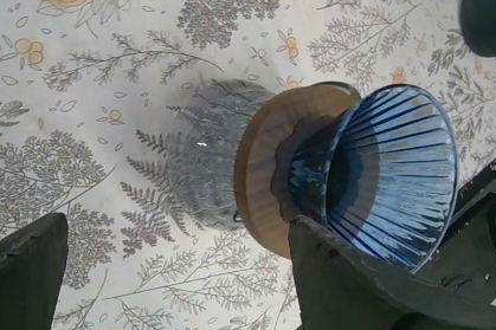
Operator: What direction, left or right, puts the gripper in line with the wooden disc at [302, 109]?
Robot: right
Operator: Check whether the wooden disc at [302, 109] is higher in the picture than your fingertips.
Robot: yes
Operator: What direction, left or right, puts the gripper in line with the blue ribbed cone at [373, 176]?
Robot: right
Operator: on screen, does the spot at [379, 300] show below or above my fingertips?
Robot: below
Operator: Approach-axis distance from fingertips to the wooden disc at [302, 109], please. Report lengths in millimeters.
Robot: 103 mm
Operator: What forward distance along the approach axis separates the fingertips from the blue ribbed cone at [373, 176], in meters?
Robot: 0.084 m
